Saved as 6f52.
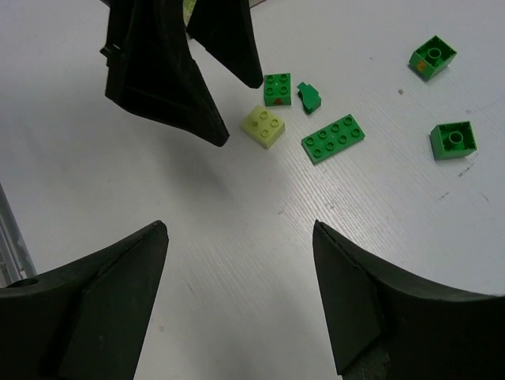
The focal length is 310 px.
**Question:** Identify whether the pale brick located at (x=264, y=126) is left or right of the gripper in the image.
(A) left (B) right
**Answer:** (B) right

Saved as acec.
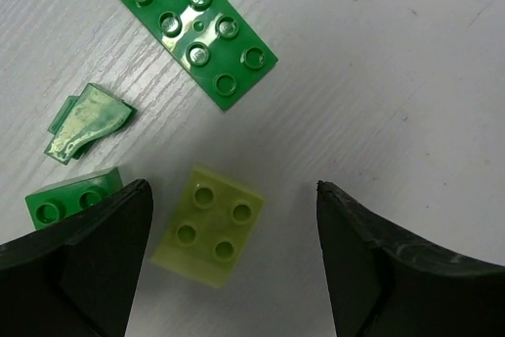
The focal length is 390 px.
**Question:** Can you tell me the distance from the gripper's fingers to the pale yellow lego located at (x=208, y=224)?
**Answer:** 0.017 metres.

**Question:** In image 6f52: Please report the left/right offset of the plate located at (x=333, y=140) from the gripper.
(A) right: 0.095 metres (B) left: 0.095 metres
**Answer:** (A) right: 0.095 metres

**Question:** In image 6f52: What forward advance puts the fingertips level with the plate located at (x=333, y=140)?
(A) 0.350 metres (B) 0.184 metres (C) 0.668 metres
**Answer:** (B) 0.184 metres

